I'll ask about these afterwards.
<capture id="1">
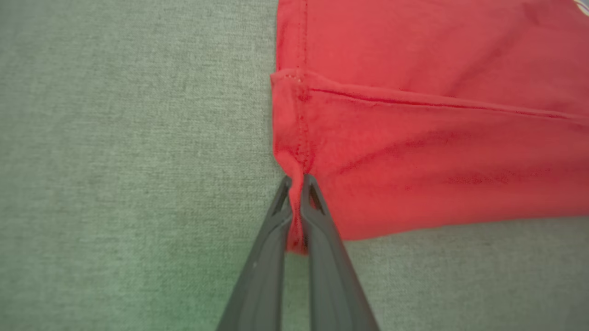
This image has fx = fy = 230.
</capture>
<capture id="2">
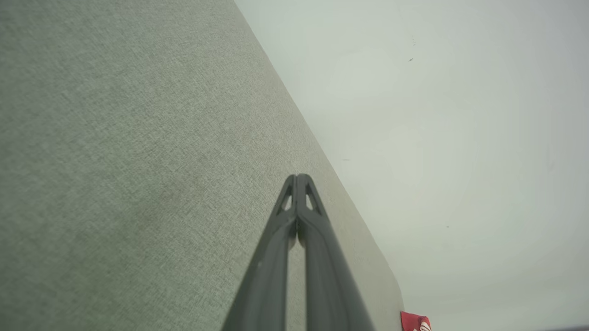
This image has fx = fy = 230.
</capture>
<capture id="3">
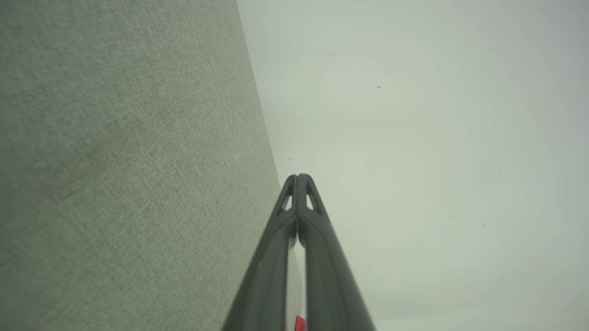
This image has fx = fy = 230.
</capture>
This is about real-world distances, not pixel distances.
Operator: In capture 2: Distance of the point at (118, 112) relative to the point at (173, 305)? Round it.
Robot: About 14 cm.
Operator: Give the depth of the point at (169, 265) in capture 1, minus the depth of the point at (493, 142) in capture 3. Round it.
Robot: -40 cm.
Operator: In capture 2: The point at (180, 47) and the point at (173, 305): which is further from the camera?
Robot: The point at (180, 47).
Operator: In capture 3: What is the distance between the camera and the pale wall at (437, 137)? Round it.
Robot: About 51 cm.
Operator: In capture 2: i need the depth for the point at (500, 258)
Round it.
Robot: About 74 cm.
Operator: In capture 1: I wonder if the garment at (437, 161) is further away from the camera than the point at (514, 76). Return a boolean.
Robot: False
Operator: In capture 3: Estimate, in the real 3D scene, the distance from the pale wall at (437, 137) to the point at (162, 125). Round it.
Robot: About 55 cm.
